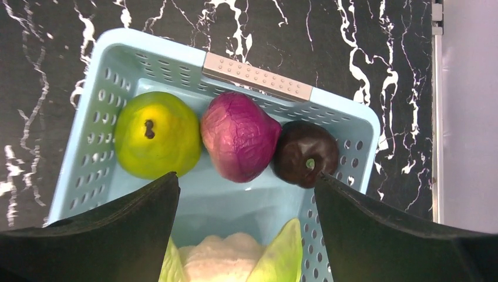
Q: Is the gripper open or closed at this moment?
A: The gripper is open, with a wide gap between its fingers.
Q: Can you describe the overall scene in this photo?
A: A light blue plastic container with small holes in its sides sits on a black surface with white marble-like veins. Inside are several items that look like produce, in yellow-green, reddish-purple, dark brown and pale tones. Two dark gripper fingers reach in from the lower part of the view, and a pale panel stands at the right.
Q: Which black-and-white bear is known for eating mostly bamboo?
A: The giant panda
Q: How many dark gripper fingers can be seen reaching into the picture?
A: Two fingers
Q: To get my fingers lined up with the spot at (235, 258), which way and how far do I move sideways? Answer in inches. Reply in plain English.
A: Approximately 0.3 inches left.
